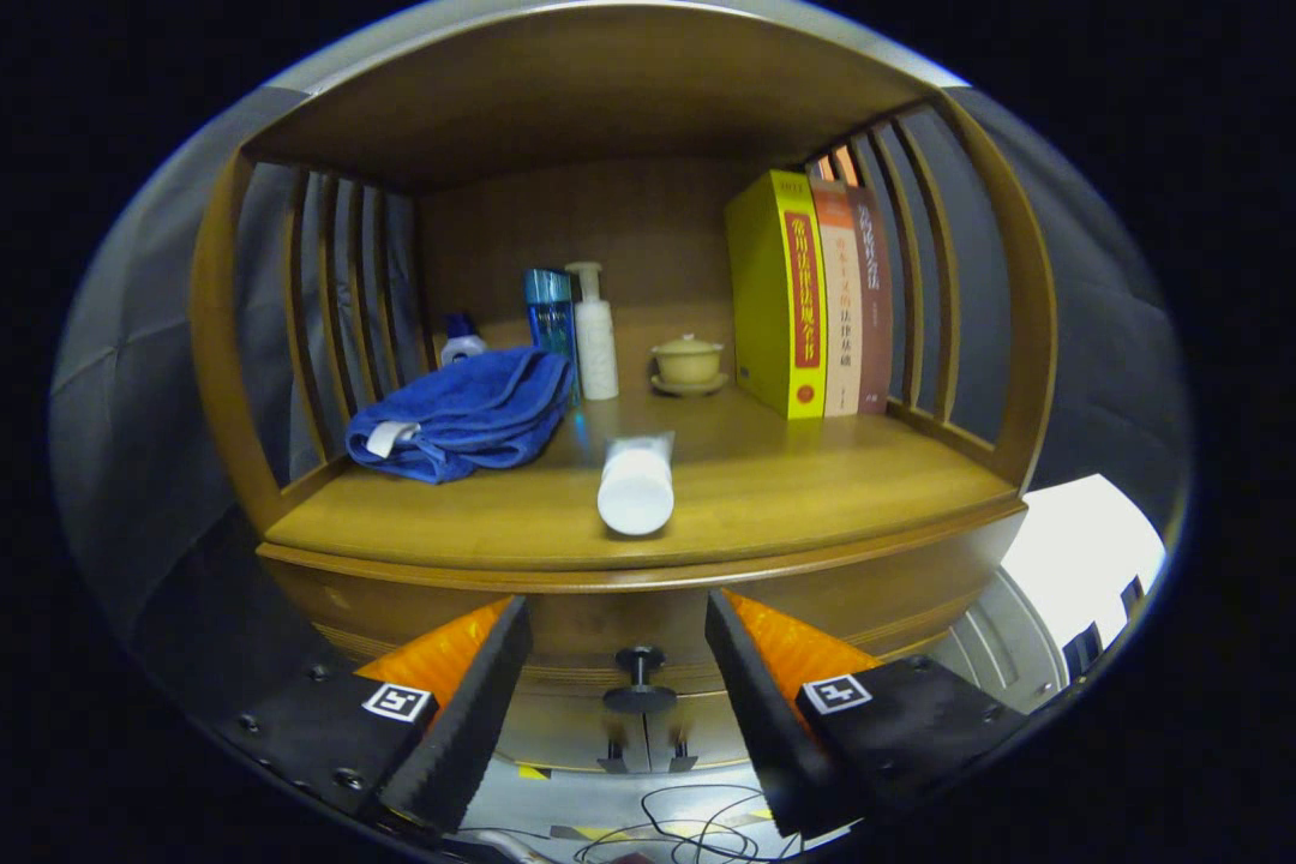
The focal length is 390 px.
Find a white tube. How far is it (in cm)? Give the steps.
Pixel: (637, 485)
Endpoints: (598, 485), (672, 484)
Span in the image = sqrt((672 - 598)^2 + (485 - 484)^2) = 74 px
True span ≈ 3.4 cm
Depth = focal length * true span / span in the image = 390 * 3.4 / 74 = 17.9 cm
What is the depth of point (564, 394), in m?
0.378
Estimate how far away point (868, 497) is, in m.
0.202
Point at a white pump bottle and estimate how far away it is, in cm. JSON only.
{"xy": [594, 334], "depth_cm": 47.4}
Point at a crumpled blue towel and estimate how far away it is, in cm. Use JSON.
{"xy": [462, 415], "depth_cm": 28.7}
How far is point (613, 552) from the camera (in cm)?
18.7
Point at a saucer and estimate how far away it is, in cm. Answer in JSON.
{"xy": [688, 389], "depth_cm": 45.2}
